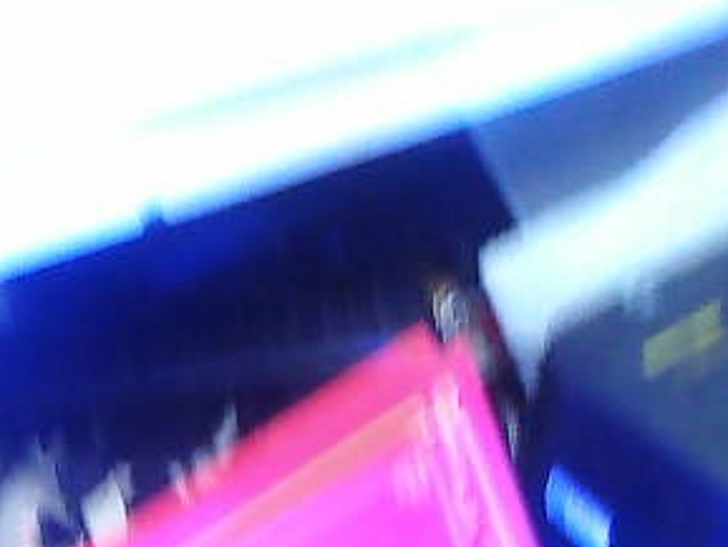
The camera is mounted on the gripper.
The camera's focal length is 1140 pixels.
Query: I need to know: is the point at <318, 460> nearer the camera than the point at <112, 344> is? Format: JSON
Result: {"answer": true}
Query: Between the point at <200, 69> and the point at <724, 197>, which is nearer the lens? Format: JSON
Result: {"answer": "point at <200, 69>"}
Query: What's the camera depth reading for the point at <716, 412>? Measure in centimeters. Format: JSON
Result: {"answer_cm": 60.6}
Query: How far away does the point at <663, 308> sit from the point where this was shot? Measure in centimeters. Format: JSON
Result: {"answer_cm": 68.7}
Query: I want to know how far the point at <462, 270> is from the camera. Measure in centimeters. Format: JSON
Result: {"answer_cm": 80.7}
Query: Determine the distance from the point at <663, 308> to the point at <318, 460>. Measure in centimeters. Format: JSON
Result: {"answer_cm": 28.1}
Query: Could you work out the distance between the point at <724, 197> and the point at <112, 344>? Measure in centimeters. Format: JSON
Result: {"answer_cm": 43.7}
